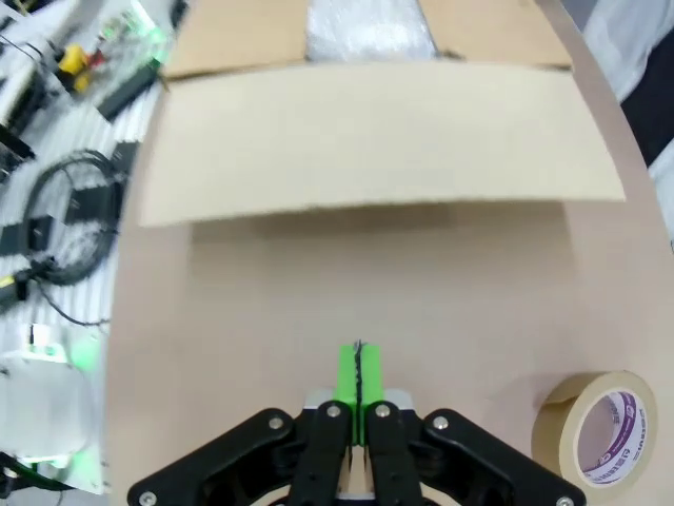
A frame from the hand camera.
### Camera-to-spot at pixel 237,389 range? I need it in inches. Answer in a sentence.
The image puts the spot at pixel 237,389 at a depth of 11.2 inches.

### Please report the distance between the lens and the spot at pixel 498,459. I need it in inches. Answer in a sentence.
The depth of the spot at pixel 498,459 is 3.1 inches.

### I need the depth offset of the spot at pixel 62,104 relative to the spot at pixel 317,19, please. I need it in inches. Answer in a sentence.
The spot at pixel 62,104 is more remote from the camera than the spot at pixel 317,19 by 11.5 inches.

